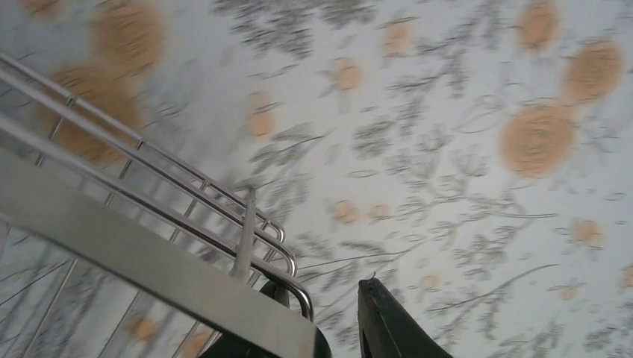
Out of pixel <192, 184> and pixel <284, 309>, which one is the farther away?
Pixel <192, 184>.
Give me the range from the camera to pixel <175, 137>.
15.4 centimetres.
Tell me how far into the scene pixel <57, 114> sits, measured from the camera.
14.8 centimetres.
From this vantage point, how far off is pixel <468, 336>?
20.1 centimetres.
Distance between pixel <468, 336> and pixel <57, 114> please
25.6 centimetres.
